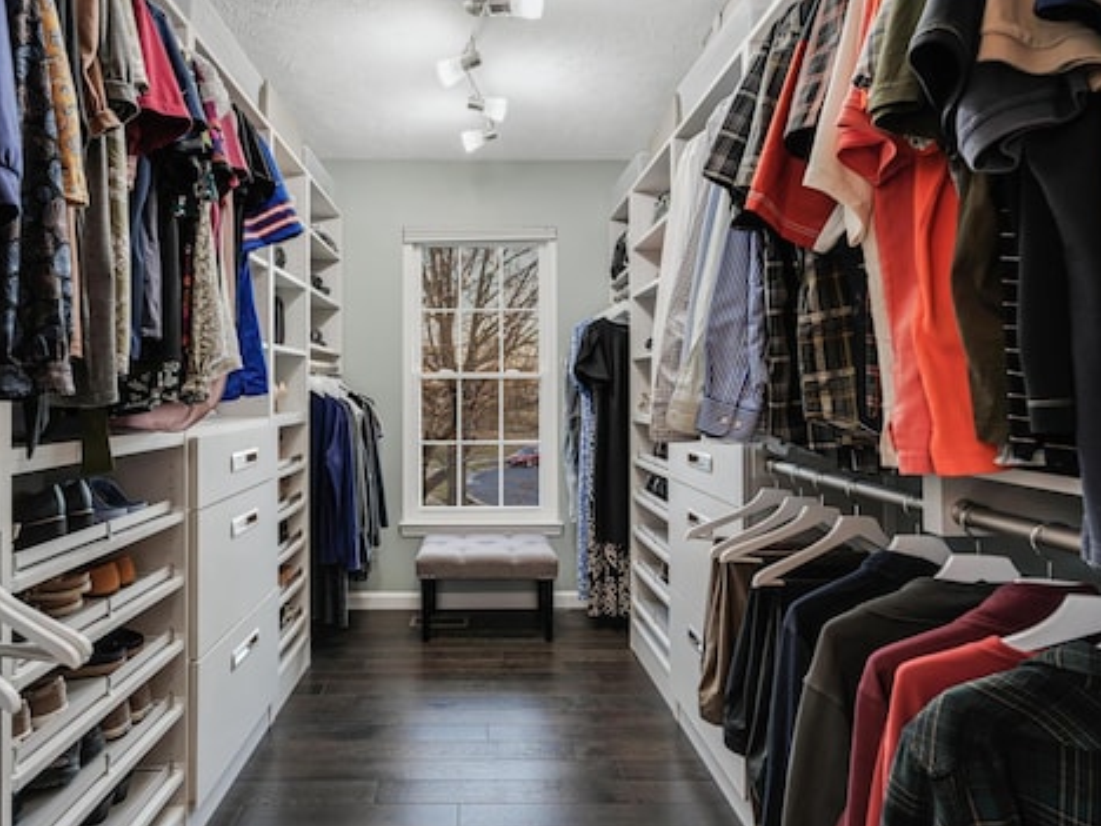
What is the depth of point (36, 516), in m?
1.430
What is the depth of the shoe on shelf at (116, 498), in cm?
177.6
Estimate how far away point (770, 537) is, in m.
1.662
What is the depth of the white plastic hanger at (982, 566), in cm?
114.6
